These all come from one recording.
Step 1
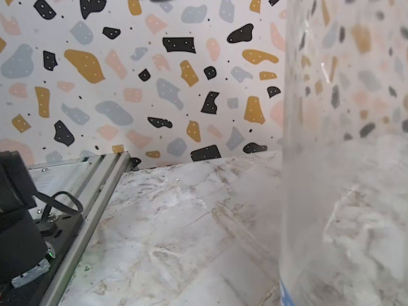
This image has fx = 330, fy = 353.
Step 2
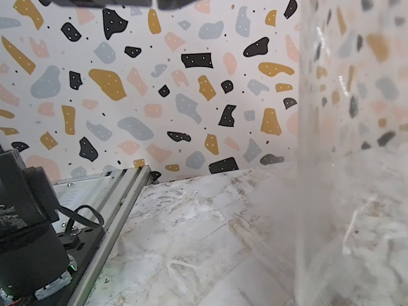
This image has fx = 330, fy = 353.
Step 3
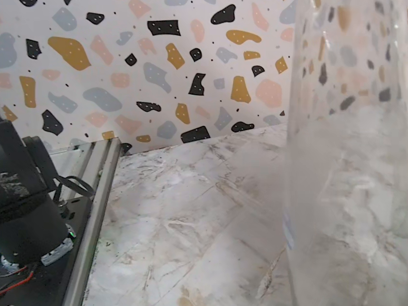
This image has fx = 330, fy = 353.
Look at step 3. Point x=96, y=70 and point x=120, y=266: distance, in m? 0.391 m
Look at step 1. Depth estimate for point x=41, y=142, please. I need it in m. 0.702 m
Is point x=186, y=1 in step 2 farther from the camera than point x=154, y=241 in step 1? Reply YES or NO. NO
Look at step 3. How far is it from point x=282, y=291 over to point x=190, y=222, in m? 0.162 m
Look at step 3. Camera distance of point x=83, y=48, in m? 0.658 m
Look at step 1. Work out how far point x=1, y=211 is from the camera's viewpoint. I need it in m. 0.353 m
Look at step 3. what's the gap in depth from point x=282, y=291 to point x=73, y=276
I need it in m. 0.095 m
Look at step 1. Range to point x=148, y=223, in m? 0.453 m
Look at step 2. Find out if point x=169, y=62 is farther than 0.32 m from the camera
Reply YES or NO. YES
